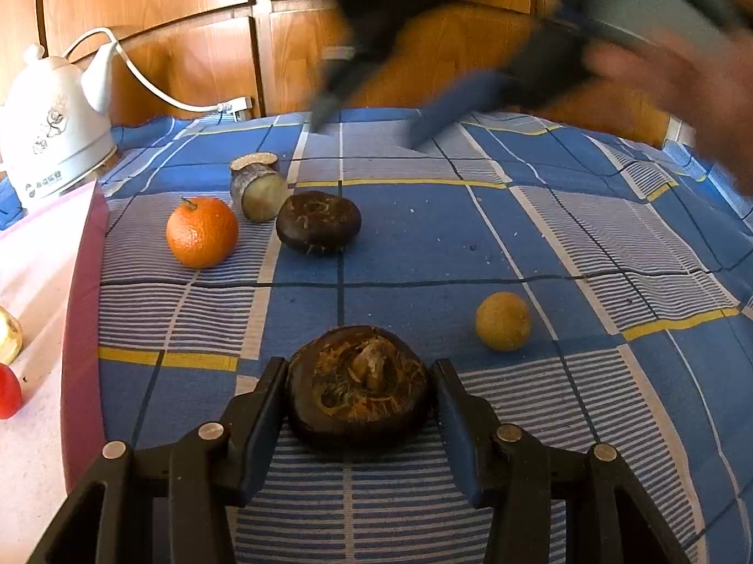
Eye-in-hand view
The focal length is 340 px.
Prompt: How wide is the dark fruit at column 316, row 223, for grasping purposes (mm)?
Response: 42 millimeters.

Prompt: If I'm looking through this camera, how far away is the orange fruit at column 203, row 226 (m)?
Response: 0.153 meters.

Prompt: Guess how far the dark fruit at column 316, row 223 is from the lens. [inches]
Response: 6.6 inches.

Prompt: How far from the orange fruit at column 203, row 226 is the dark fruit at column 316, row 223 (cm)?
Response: 5.7 centimeters.

